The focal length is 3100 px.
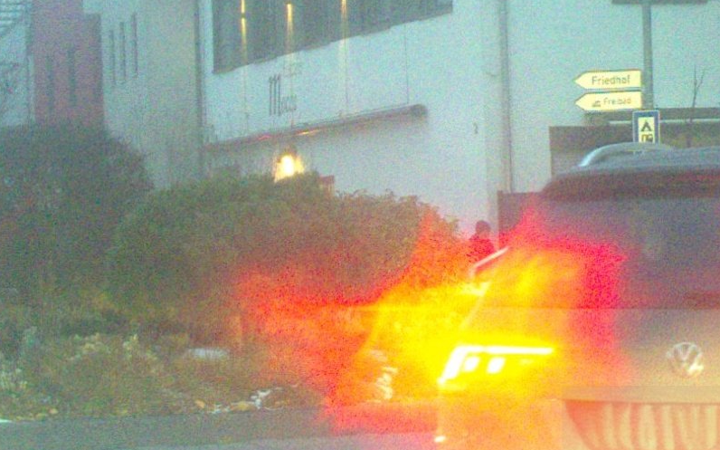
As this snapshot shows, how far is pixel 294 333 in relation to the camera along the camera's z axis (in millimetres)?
20320

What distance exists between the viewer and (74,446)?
17.1m

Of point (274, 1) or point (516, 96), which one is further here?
point (274, 1)

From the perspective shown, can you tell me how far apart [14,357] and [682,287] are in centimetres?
1246

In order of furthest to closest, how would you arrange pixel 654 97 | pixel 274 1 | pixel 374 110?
pixel 274 1
pixel 374 110
pixel 654 97

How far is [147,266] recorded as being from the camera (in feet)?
63.6

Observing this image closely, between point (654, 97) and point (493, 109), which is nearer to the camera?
point (654, 97)

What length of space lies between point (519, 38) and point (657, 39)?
200cm

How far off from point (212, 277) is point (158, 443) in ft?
8.24

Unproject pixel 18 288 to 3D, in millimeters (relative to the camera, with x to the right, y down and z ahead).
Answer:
(-2344, 430, 21264)

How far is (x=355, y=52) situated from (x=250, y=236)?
29.8 meters

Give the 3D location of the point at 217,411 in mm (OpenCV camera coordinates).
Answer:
(-835, 1082, 18118)

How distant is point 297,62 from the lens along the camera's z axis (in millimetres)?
51866

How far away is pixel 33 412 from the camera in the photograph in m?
17.8

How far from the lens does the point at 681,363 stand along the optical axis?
858cm

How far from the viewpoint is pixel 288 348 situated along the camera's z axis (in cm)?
1927

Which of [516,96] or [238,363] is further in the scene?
[516,96]

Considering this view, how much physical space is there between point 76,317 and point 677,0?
2312 cm

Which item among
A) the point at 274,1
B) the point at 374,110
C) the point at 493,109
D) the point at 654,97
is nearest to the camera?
the point at 654,97

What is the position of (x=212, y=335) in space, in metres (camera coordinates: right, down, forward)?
(-1.06, 0.79, 22.26)

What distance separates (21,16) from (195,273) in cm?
4968

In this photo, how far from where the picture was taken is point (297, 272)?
19158 mm

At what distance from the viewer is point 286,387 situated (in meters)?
18.7
